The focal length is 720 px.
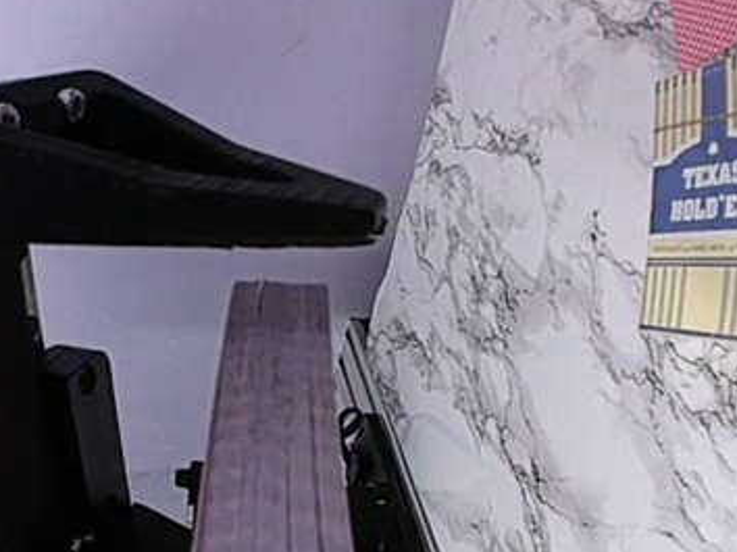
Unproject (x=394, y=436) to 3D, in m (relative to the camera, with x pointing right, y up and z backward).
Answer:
(0.020, -0.117, -0.518)

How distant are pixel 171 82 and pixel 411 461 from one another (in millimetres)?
332

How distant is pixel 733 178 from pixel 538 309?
0.155 meters

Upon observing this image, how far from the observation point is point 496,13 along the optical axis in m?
0.429

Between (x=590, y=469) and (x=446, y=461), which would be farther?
(x=446, y=461)

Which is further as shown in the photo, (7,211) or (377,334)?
(377,334)

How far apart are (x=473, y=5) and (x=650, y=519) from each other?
34.8 centimetres

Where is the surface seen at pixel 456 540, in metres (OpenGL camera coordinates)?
(0.054, -0.151, -0.394)

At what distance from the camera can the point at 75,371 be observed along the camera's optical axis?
0.511ft

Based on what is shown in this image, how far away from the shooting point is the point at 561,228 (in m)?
0.340

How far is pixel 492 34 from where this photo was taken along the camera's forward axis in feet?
1.418

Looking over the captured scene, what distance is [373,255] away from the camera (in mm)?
630

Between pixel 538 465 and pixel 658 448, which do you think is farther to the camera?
pixel 538 465

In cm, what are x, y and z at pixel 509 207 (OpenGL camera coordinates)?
(7.8, 3.8, -39.3)

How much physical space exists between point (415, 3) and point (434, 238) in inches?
7.49

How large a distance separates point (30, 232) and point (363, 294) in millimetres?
552

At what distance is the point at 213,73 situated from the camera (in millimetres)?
530

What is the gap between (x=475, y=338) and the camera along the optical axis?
0.412 meters

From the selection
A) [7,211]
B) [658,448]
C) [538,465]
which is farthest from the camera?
[538,465]

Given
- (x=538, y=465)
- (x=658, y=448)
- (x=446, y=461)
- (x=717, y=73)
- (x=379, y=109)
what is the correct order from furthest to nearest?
(x=379, y=109) > (x=446, y=461) > (x=538, y=465) > (x=658, y=448) > (x=717, y=73)

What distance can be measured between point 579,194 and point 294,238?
25.1 cm

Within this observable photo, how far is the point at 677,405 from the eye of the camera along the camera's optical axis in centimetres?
24.5

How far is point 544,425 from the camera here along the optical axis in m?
0.330
